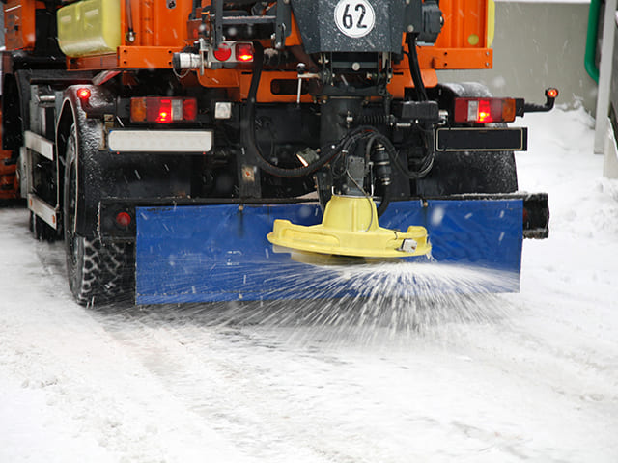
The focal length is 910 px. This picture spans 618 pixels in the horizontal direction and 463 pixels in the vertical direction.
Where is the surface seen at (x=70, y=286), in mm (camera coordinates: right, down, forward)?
(-1503, 351, 5770)

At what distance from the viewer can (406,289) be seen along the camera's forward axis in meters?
5.12

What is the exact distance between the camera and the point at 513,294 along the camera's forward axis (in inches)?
233

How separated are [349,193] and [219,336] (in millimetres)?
1032

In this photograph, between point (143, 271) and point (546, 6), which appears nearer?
point (143, 271)

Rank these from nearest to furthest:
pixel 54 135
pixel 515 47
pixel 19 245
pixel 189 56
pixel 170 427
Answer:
1. pixel 170 427
2. pixel 189 56
3. pixel 54 135
4. pixel 19 245
5. pixel 515 47

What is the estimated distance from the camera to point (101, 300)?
540 centimetres

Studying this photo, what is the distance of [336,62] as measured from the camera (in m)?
4.51

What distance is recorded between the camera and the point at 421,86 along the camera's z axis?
16.1 ft

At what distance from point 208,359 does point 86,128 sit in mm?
1576

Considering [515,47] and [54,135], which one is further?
[515,47]

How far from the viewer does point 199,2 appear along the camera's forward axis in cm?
487

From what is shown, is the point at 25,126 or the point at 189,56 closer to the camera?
the point at 189,56

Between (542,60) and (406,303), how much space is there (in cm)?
971

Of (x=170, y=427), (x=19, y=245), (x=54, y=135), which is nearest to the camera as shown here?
(x=170, y=427)

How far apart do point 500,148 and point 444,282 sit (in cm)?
84

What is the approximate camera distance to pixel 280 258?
4973 millimetres

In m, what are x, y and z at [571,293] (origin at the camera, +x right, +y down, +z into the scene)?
(1.70, 0.40, 5.93)

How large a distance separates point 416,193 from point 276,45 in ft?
4.68

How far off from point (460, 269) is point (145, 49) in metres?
2.16

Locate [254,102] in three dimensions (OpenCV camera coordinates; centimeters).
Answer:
(-28, -67, 477)

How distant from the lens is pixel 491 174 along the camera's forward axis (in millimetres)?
5590

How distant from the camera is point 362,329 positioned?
5078 mm
